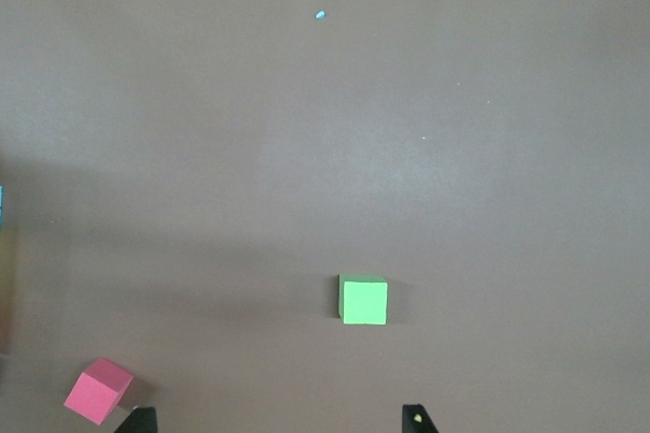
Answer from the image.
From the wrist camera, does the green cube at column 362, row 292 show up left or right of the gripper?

Right.

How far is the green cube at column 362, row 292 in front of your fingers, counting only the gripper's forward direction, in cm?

40.2 centimetres.

